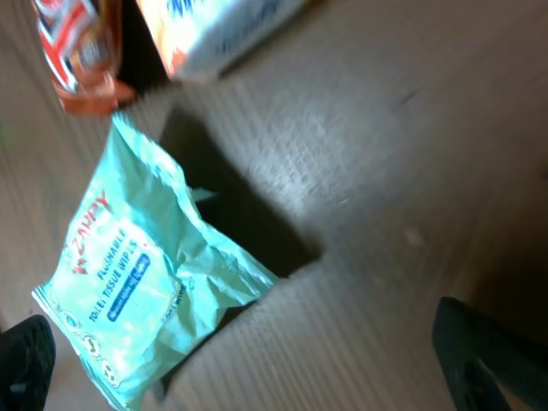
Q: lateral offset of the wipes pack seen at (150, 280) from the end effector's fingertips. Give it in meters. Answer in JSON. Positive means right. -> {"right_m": -0.032}
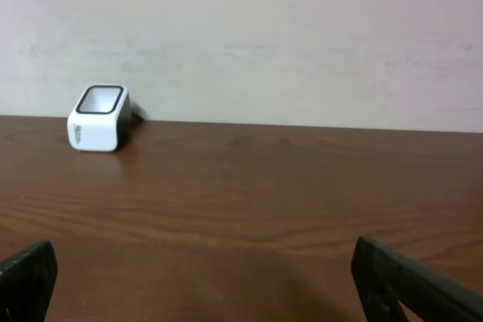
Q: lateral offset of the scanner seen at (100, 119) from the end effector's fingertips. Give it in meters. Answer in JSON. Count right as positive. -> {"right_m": -0.169}
